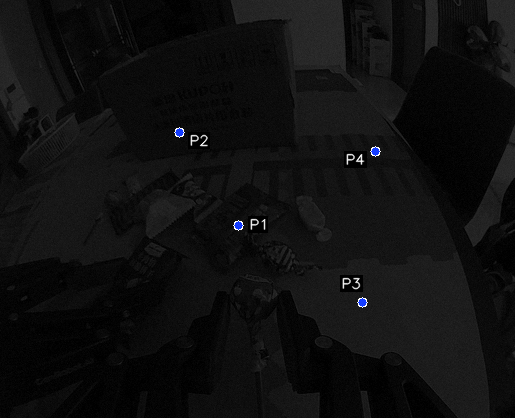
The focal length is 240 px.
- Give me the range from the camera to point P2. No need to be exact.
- The distance from the camera to point P2 comes out to 28 cm.
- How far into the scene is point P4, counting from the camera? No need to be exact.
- Point P4 lies at roughly 26 cm from the camera.
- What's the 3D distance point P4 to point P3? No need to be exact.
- Straight-line distance, point P4 to point P3: 19 cm.
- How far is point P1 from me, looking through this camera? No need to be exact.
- From the viewpoint of this photo, point P1 is 19 cm away.
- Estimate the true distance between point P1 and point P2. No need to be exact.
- A straight line from point P1 to point P2 would be 17 cm long.
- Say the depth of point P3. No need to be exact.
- The picture puts point P3 at a depth of 14 cm.
